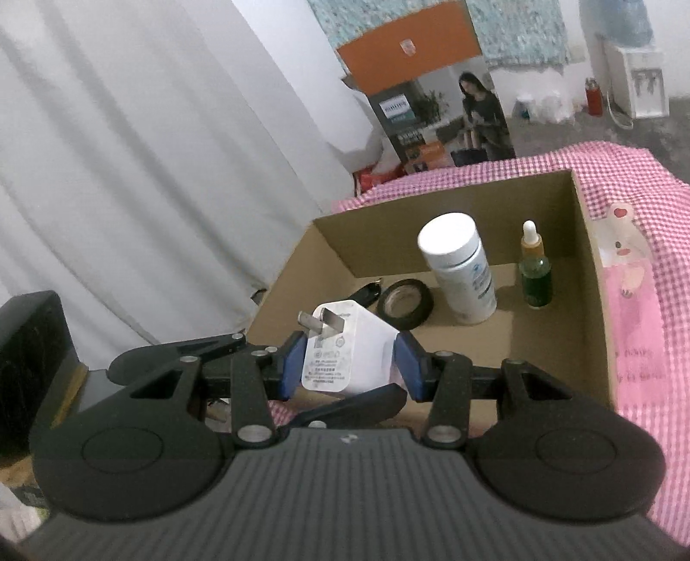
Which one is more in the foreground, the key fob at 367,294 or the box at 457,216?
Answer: box
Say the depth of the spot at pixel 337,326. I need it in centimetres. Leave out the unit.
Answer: 13.0
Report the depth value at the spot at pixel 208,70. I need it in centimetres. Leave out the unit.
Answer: 113.2
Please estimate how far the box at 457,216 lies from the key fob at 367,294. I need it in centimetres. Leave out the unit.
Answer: 17.2
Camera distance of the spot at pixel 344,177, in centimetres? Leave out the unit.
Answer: 151.1
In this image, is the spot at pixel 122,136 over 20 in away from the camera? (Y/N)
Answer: Y
